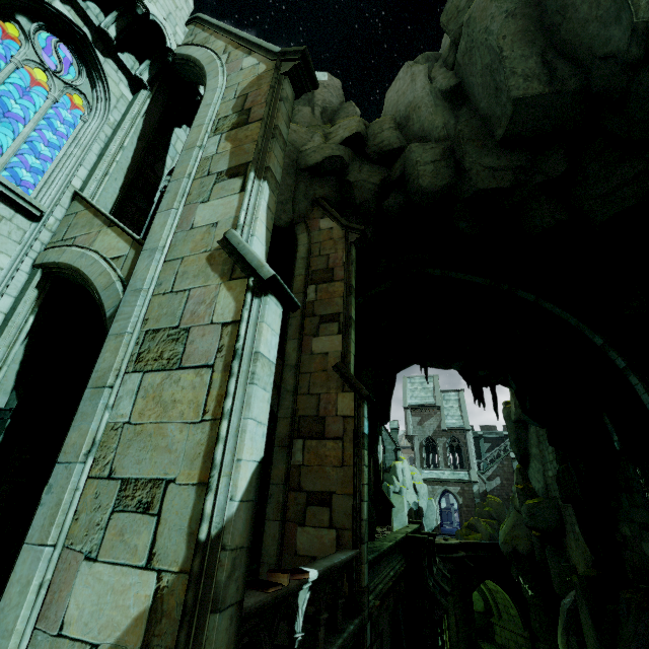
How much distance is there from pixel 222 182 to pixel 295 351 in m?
5.90

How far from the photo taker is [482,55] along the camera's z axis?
1022 centimetres

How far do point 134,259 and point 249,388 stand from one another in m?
3.81

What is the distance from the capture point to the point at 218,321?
14.6ft

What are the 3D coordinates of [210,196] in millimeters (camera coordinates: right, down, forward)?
(-2096, -2356, 5961)

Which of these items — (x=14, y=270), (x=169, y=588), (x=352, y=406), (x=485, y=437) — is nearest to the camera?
(x=169, y=588)

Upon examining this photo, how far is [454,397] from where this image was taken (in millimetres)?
49188

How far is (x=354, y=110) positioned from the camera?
18.0 metres

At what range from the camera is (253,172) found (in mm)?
5742

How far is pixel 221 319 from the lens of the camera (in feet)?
14.6

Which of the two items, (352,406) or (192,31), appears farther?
(192,31)

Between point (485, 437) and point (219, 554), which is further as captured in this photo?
point (485, 437)

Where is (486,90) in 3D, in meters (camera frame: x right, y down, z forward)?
(5.32, -7.68, 10.66)

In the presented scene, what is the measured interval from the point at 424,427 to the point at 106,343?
47937 mm

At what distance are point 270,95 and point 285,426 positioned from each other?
8301 millimetres

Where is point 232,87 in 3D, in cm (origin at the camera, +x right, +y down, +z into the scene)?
(-222, -572, 784)

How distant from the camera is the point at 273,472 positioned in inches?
358

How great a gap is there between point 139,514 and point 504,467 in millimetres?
49154

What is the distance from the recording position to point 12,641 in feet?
10.7

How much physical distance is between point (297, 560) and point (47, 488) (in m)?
6.13

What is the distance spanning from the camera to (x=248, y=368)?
4027 mm

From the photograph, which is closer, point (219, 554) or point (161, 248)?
point (219, 554)

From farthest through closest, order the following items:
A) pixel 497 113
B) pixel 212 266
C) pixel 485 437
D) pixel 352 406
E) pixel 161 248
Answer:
pixel 485 437
pixel 497 113
pixel 352 406
pixel 161 248
pixel 212 266
